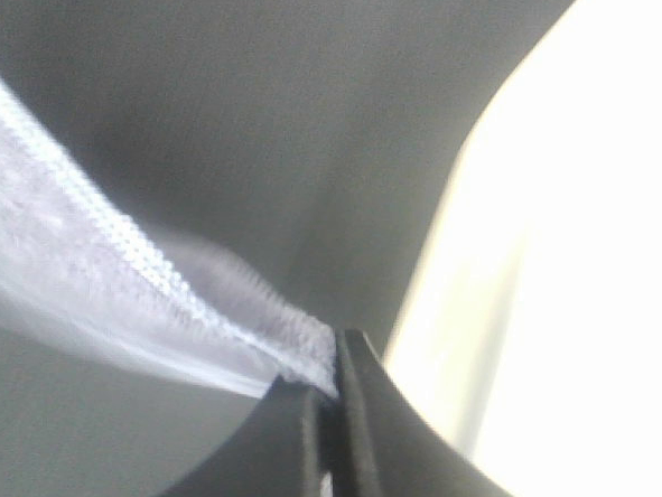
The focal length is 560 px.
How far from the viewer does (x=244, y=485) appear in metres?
0.067

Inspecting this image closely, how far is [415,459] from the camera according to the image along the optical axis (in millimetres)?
74

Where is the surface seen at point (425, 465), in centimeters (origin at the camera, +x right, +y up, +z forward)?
(1.2, -2.7, 7.2)

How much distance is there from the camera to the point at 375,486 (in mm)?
67

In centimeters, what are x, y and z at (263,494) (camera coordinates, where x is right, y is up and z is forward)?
(-0.8, -2.8, 6.5)

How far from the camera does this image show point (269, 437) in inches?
3.09

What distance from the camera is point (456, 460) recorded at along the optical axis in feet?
0.242

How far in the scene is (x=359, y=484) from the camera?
0.069 meters

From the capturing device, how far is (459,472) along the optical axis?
0.070m

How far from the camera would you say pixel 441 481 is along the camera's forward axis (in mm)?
68

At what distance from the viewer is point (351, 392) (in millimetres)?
93
